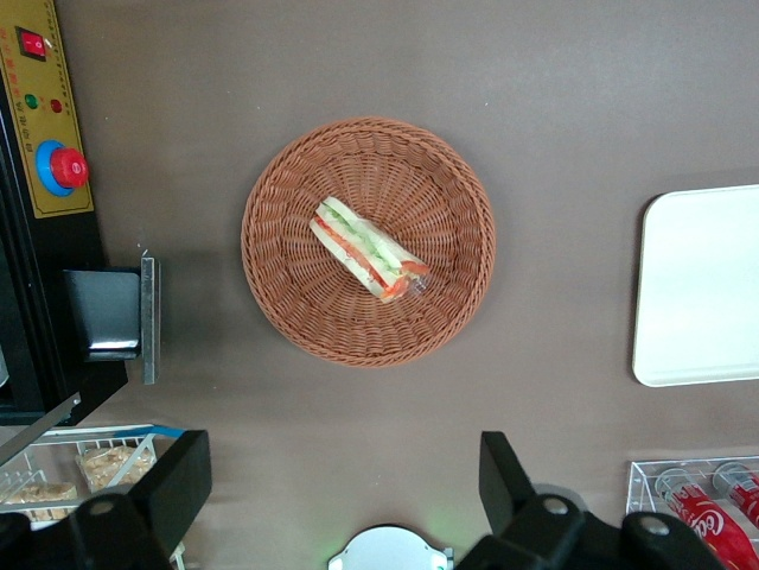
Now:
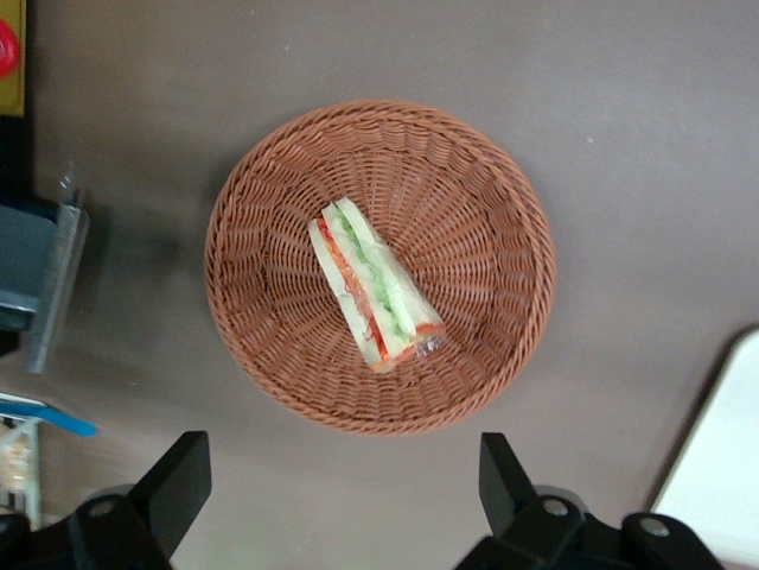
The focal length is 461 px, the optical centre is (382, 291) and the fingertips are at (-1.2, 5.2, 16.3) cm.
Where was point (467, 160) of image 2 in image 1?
[404, 144]
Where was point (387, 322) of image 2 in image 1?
[381, 264]
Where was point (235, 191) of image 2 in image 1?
[253, 214]
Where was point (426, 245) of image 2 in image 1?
[395, 212]
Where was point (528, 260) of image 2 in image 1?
[468, 199]
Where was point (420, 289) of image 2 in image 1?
[401, 245]
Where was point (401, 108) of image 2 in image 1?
[347, 123]
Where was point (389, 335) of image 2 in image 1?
[384, 273]
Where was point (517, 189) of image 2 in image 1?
[443, 152]
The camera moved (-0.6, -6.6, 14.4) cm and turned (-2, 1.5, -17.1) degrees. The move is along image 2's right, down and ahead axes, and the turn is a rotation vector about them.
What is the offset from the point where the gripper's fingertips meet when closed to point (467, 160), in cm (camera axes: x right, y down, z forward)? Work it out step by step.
Match in image 1: (404, 144)
Lens distortion: small
Without the rotation = (404, 144) rotated by (2, -1.5, 17.1) degrees = (437, 138)
Parallax in x = 437 - 467 = -30 px
Pixels from centre = 437 - 382 = 55 px
Depth = (focal length * move right - pixels from centre * move ahead) / parallax = (461 * (-0.6) - 55 * 14.4) / (-30) = (-276.6 - 792) / (-30) = -1068.6 / (-30) = 35.6 cm
Right of the camera = (x - centre x) * depth / focal length = (467 - 382) * 35.6 / 461 = 6.6 cm
Down from the camera = (y - centre y) * depth / focal length = (160 - 291) * 35.6 / 461 = -10.1 cm
From the fingertips = (right, down, depth) - fingertips = (6.6, -10.1, 35.6) - (-1.2, 5.2, 16.3) = (7.8, -15.3, 19.3) cm
Between the fingers? no
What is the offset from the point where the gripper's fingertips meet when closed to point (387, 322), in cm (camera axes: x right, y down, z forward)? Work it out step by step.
Match in image 1: (381, 264)
Lens distortion: small
Without the rotation = (381, 264) rotated by (2, -1.5, 17.1) degrees = (379, 247)
Parallax in y = 247 - 322 = -75 px
Pixels from centre = 247 - 291 = -44 px
Depth = (focal length * move down - pixels from centre * move ahead) / parallax = (461 * (-6.6) - (-44) * 14.4) / (-75) = (-3042.6 - (-633.6)) / (-75) = -2409 / (-75) = 32.1 cm
Right of the camera = (x - centre x) * depth / focal length = (387 - 382) * 32.1 / 461 = 0.3 cm
Down from the camera = (y - centre y) * depth / focal length = (322 - 291) * 32.1 / 461 = 2.2 cm
From the fingertips = (right, down, depth) - fingertips = (0.3, 2.2, 32.1) - (-1.2, 5.2, 16.3) = (1.5, -3.0, 15.8) cm
Between the fingers? no
